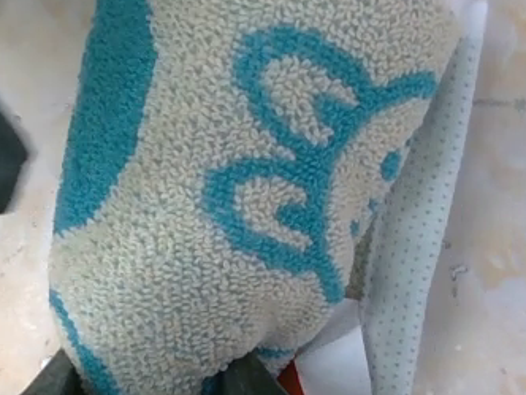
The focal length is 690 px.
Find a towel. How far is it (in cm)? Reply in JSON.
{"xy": [282, 8], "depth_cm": 10.2}
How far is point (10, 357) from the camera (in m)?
0.183
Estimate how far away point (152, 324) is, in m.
0.112
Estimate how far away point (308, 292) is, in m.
0.118
